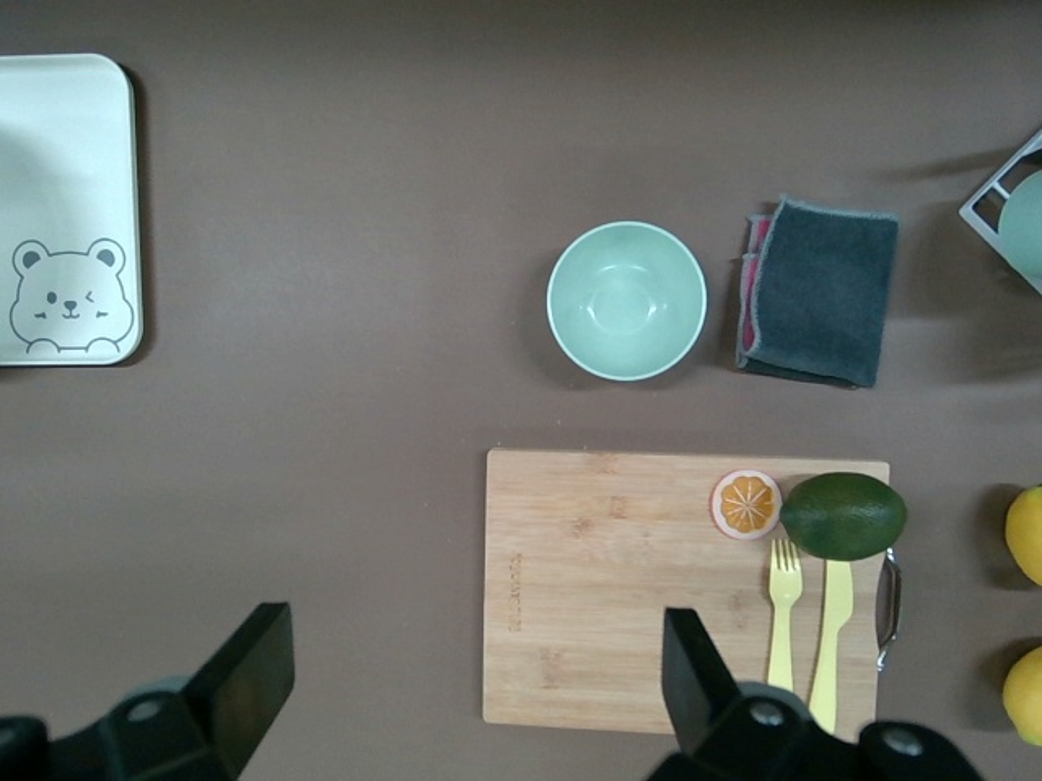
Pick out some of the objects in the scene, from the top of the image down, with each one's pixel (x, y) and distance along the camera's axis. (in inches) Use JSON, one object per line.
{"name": "white dish rack", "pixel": [984, 207], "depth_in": 19.7}
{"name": "white bear tray", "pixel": [70, 283], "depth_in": 21.8}
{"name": "folded blue cloth", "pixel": [814, 293], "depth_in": 19.6}
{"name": "mint green bowl", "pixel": [627, 300], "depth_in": 20.2}
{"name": "orange slice", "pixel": [744, 503], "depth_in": 20.2}
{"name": "wooden cutting board", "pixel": [586, 552], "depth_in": 20.7}
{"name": "yellow knife", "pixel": [839, 580], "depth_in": 20.1}
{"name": "yellow fork", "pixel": [785, 583], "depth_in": 20.0}

